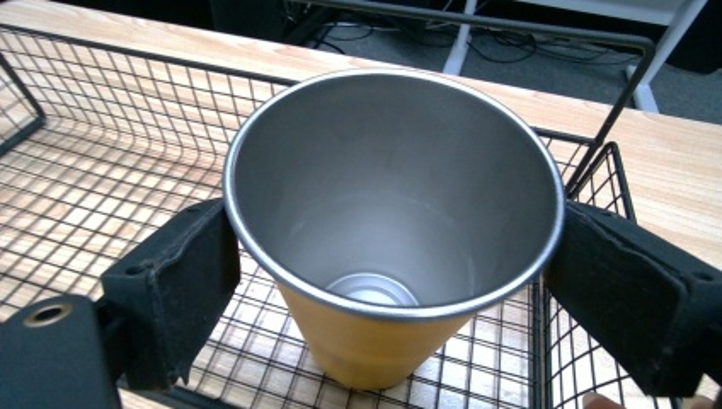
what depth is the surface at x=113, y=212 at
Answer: around 0.226 meters
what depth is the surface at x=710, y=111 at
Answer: around 1.373 meters
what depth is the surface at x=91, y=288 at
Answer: around 0.193 meters
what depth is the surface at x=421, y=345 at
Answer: around 0.087 meters
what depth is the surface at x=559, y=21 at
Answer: around 1.746 meters
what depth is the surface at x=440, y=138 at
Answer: around 0.107 meters
